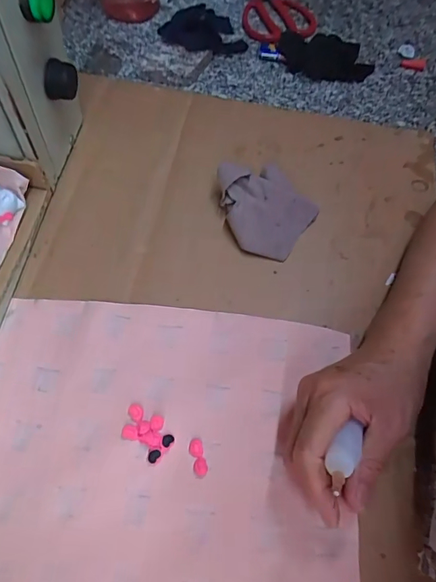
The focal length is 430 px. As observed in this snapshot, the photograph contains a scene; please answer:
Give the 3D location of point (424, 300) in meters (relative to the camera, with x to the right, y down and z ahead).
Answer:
(0.155, 0.007, 0.323)

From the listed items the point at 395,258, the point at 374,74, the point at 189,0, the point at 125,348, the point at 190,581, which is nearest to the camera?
the point at 190,581

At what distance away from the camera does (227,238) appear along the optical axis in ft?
1.298

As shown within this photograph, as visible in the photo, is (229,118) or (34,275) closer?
(34,275)

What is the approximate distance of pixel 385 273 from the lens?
39.0 cm

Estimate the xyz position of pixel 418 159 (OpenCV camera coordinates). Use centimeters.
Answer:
(21.5, -14.2, 46.3)

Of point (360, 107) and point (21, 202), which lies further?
point (360, 107)

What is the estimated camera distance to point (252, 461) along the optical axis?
0.310 meters

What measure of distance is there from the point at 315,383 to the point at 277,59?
1.382ft

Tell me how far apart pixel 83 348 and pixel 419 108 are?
0.463 m

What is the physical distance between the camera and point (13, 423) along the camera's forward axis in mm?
313

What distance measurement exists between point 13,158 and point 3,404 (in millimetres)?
199

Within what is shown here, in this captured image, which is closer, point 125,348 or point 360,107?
point 125,348

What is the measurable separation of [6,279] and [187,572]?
0.257 m

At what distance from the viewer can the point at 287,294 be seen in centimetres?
37.5

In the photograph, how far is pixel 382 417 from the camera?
0.270 meters

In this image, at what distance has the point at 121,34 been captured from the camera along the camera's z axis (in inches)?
21.35

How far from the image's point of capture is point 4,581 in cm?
26.9

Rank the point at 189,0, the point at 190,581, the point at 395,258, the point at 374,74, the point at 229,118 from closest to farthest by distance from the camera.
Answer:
the point at 190,581 < the point at 395,258 < the point at 229,118 < the point at 374,74 < the point at 189,0

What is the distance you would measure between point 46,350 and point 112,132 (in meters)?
0.249

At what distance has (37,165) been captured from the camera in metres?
0.366

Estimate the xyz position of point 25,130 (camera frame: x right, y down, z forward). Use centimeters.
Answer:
(-14.9, -12.5, 33.4)

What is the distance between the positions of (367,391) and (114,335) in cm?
19.8
